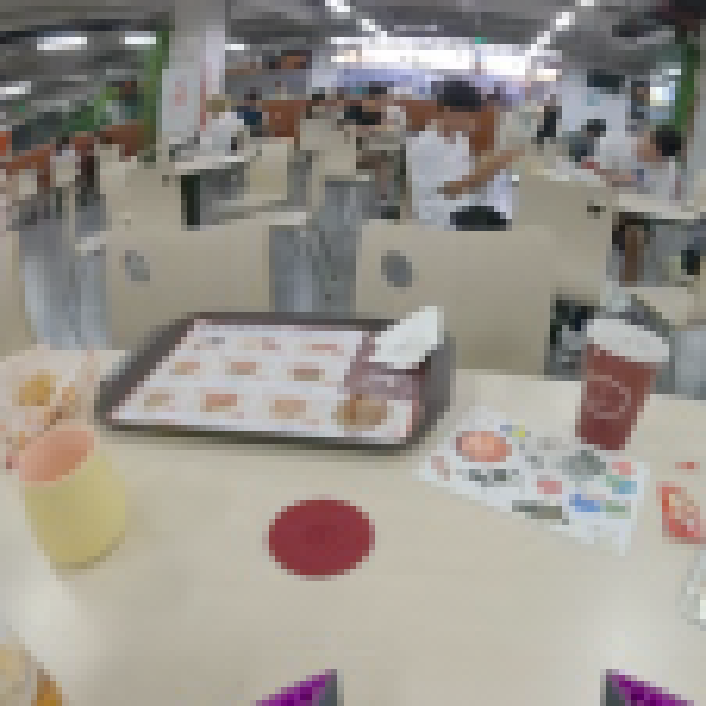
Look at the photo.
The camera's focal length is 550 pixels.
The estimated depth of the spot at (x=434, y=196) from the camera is 2.61 m.
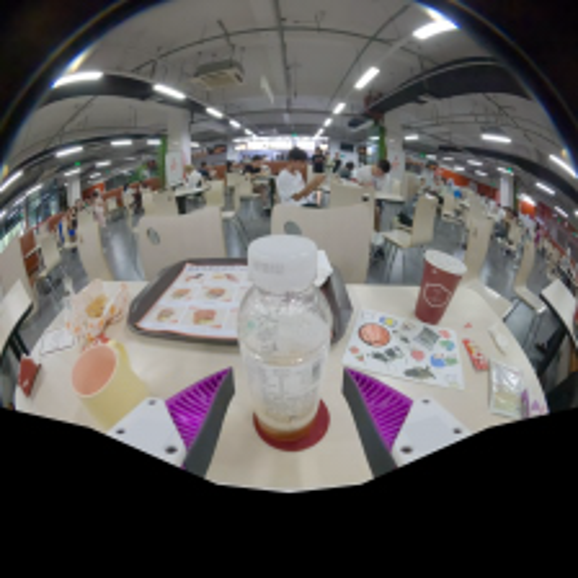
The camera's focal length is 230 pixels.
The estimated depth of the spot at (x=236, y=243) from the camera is 3.06 m.
